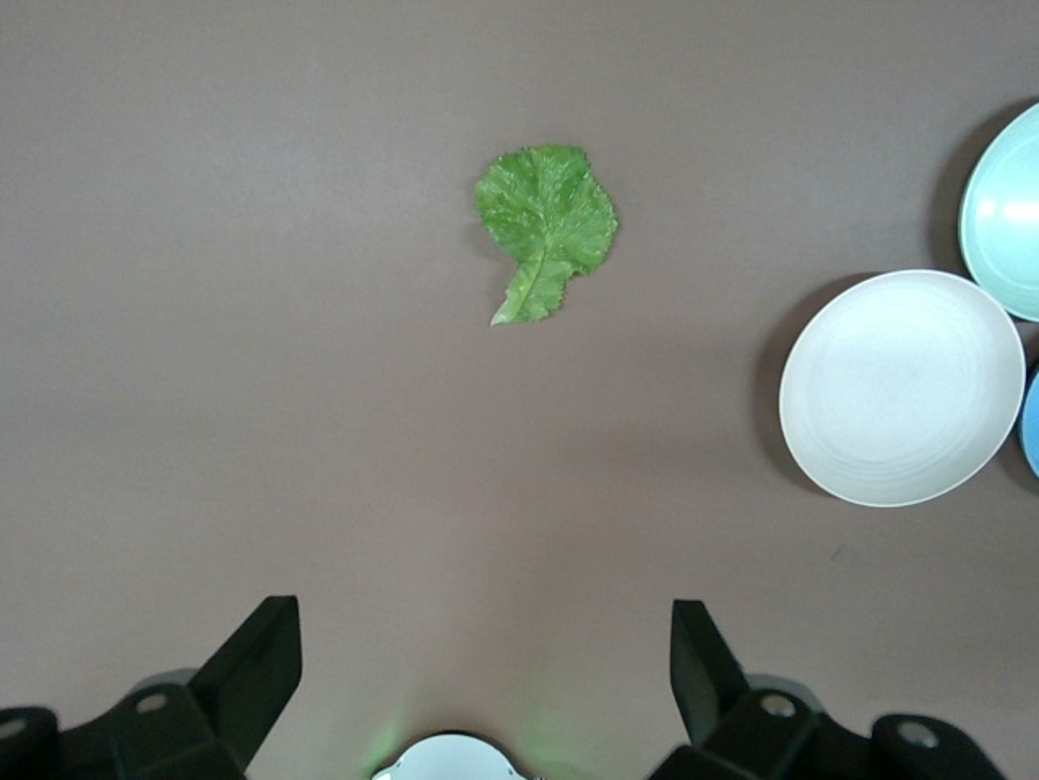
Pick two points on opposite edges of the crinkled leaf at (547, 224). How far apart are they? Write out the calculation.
Actual size: about 14.1 cm
Opposite edges: (537, 146), (559, 304)
Apparent size = sqrt((559 - 537)^2 + (304 - 146)^2) = 160 px
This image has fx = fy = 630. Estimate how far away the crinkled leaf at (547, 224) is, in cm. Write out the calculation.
Distance = focal length * actual size / apparent size = 630 * 14.1 / 160 = 55.5 cm
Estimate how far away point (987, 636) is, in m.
0.67
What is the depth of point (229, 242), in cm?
58.5
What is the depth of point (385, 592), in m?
0.67
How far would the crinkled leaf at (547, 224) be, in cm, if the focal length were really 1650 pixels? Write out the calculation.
Distance = focal length * actual size / apparent size = 1650 * 14.1 / 160 = 145.4 cm
